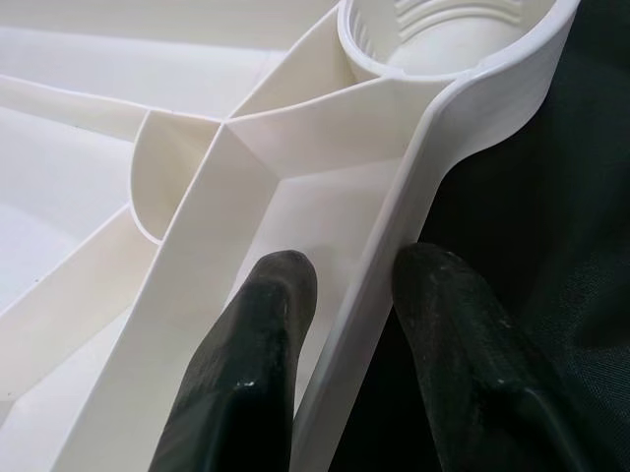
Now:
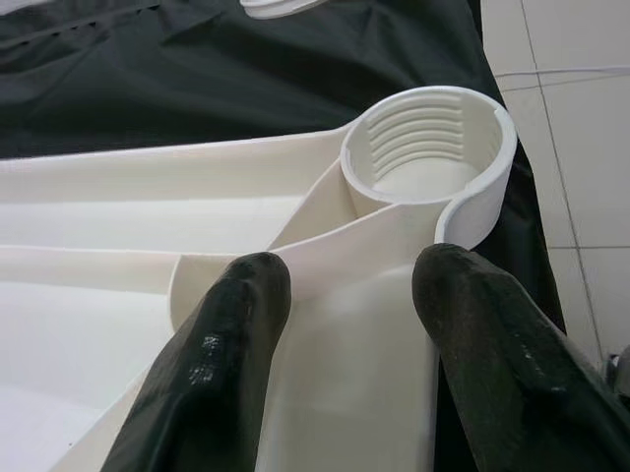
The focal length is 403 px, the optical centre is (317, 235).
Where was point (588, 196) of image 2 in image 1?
out of view
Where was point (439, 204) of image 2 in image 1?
moved
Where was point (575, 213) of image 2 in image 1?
out of view
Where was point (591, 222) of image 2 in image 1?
out of view
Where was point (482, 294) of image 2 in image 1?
on the gripper
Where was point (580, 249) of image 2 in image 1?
out of view
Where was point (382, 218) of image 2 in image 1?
moved
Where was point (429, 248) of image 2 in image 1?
on the gripper
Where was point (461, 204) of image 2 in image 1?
moved
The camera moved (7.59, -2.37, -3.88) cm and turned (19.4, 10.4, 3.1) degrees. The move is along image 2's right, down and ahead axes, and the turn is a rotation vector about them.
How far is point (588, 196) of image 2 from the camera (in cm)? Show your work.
In image 1: out of view, so can't triangulate
Depth ≈ 85.8 cm
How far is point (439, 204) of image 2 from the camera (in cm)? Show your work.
In image 1: it moved, so can't triangulate
Depth ≈ 11.2 cm
